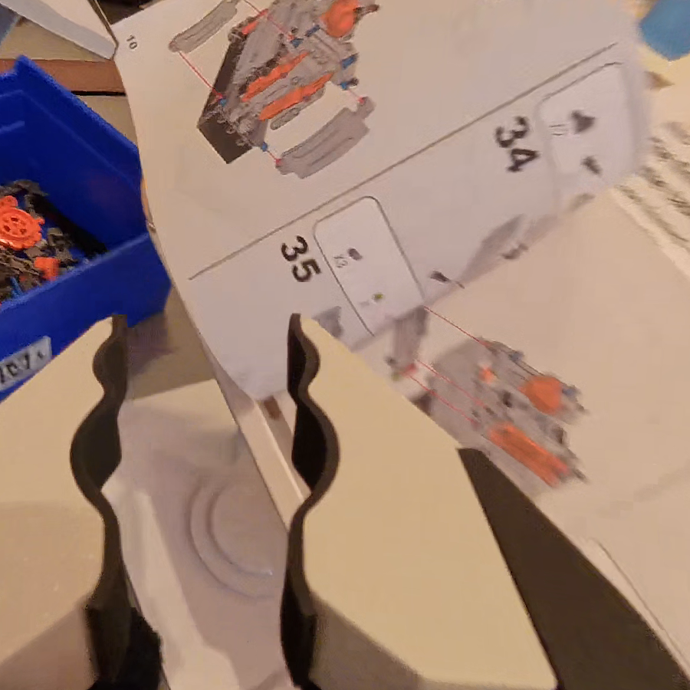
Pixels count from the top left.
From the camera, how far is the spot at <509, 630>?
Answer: Approximately 2.8 inches
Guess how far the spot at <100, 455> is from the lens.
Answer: Approximately 3.7 inches
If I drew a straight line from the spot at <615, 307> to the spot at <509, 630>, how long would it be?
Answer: Approximately 6.1 inches
